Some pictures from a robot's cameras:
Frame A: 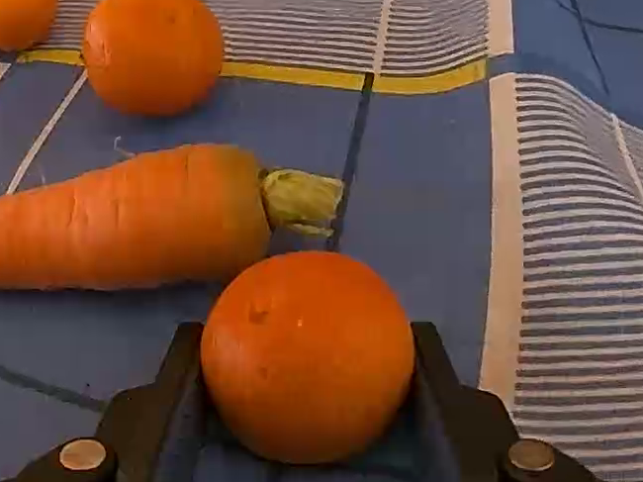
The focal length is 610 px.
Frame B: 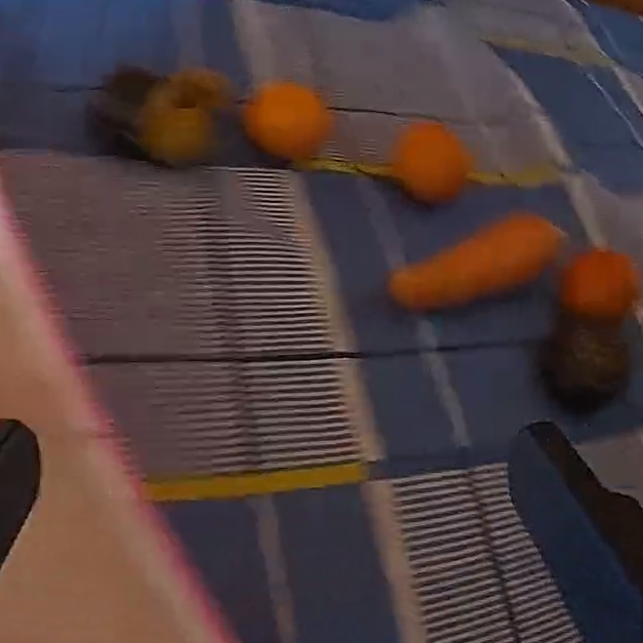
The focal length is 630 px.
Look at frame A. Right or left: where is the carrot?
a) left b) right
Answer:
a) left
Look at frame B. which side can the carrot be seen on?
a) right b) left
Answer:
a) right
